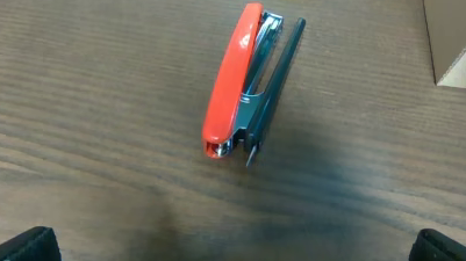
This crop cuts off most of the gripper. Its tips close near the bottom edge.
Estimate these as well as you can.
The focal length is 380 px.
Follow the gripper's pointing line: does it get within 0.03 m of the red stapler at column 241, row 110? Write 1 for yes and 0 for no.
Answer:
1
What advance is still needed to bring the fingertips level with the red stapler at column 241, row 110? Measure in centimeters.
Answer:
Roughly 10.7 cm.
